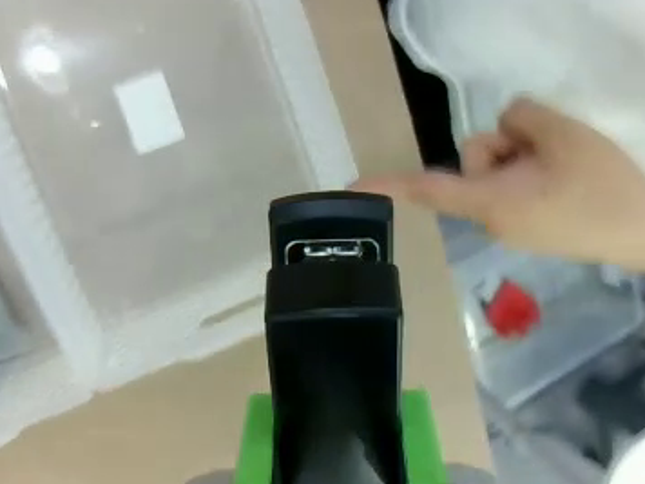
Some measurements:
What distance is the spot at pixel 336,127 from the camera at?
413mm
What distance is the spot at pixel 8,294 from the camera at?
440mm
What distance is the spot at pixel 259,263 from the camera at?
492mm
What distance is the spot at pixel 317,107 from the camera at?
423mm
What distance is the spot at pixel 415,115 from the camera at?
620mm
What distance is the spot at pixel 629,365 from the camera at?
1810mm
